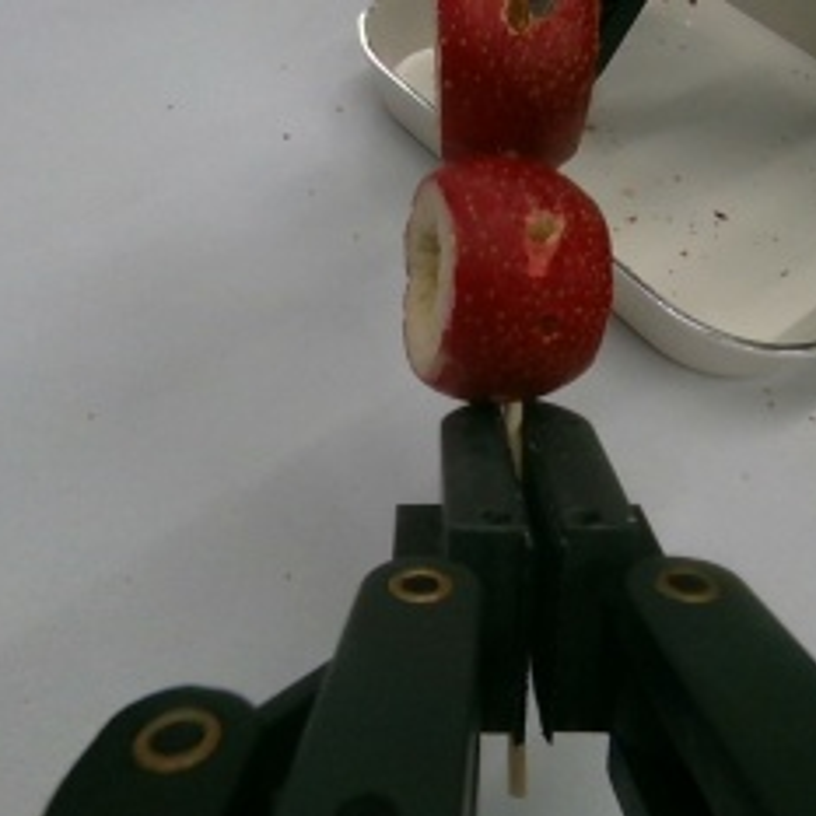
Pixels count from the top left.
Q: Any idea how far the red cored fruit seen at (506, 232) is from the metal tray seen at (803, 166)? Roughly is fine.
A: Around 0.17 meters, point to point.
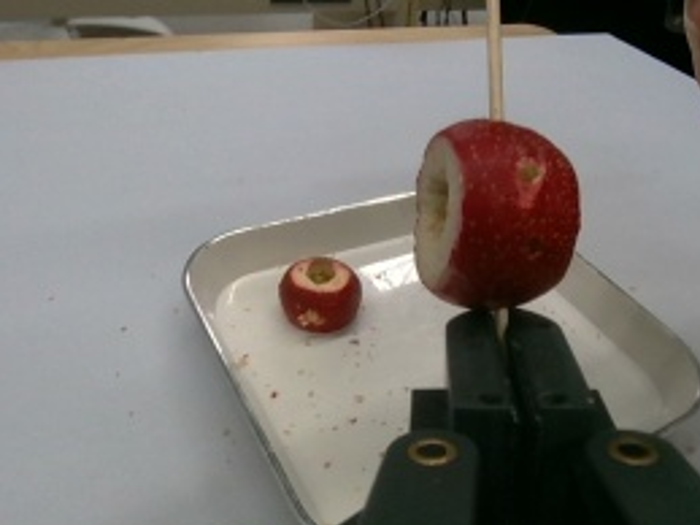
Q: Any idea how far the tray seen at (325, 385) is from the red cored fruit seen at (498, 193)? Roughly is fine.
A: Around 0.13 meters, point to point.
